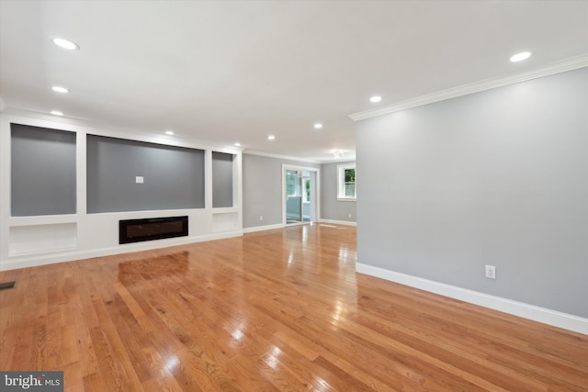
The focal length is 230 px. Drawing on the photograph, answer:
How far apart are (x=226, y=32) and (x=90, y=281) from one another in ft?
11.6

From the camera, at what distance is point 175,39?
1776mm

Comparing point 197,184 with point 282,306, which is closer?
point 282,306

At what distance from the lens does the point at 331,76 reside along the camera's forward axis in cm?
234

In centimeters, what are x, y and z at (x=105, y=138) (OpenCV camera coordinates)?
(-365, -112, 448)

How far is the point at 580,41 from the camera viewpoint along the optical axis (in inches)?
70.2

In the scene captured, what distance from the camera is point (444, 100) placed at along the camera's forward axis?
271 cm

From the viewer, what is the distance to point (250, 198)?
22.9ft

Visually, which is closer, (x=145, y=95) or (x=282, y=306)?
(x=282, y=306)

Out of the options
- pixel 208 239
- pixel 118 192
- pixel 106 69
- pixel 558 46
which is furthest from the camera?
pixel 208 239

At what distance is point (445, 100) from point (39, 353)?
440 centimetres

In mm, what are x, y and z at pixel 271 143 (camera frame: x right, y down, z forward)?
(-560, -1304, 5770)

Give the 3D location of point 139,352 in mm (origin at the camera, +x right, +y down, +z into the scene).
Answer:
(-1152, 1162, 1724)

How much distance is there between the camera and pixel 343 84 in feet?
8.27

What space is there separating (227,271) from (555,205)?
3.83 meters

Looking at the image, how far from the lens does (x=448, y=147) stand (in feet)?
8.80

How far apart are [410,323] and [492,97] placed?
2430mm

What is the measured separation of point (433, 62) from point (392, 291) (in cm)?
246

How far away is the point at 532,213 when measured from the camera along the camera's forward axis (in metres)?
2.21

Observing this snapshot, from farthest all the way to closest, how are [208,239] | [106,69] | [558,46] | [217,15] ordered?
[208,239]
[106,69]
[558,46]
[217,15]

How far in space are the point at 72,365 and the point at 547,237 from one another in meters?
3.98

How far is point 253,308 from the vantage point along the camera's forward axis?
7.85 ft

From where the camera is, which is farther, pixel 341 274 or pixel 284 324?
pixel 341 274
